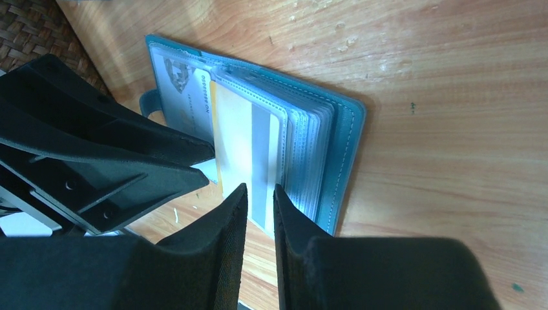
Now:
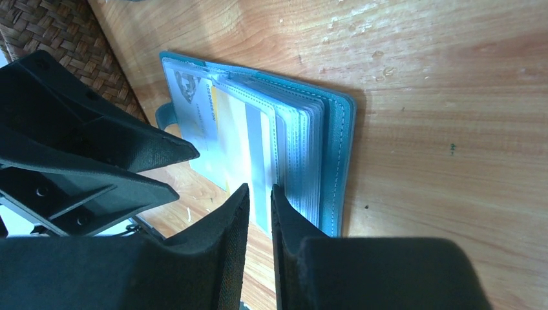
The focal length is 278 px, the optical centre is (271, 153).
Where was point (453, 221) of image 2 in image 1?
[420, 177]
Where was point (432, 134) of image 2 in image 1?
[393, 96]
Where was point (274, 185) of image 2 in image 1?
moved
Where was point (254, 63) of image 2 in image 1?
[229, 49]
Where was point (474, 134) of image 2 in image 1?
[429, 91]
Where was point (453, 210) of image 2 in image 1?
[419, 167]
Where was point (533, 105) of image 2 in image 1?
[473, 57]
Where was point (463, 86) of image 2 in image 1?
[415, 47]
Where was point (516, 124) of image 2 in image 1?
[462, 77]
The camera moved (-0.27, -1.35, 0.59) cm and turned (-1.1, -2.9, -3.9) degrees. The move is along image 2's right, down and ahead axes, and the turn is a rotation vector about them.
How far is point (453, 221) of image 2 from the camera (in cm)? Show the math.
Match in image 1: (420, 177)
Lens distortion: small
Without the rotation = (420, 177) rotated by (1.1, 2.9, 3.9) degrees = (436, 183)
Parallax in y = 183 − 221 = -38 px
Pixels from centre = 183 − 153 = 30 px
Depth = (focal length × move down − pixels from centre × move ahead) ÷ parallax = (278 × (-1.35) − 30 × 0.59) ÷ (-38) = (-375.3 − 17.7) ÷ (-38) = -393 ÷ (-38) = 10.3 cm
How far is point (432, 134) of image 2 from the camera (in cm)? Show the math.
Match in image 1: (393, 96)
Lens distortion: small
Without the rotation = (393, 96) rotated by (1.1, 2.9, 3.9) degrees = (415, 98)
Parallax in y = 98 − 134 = -36 px
Pixels from centre = 98 − 153 = -55 px
Depth = (focal length × move down − pixels from centre × move ahead) ÷ parallax = (278 × (-1.35) − (-55) × 0.59) ÷ (-36) = (-375.3 − (-32.45)) ÷ (-36) = -342.85 ÷ (-36) = 9.5 cm
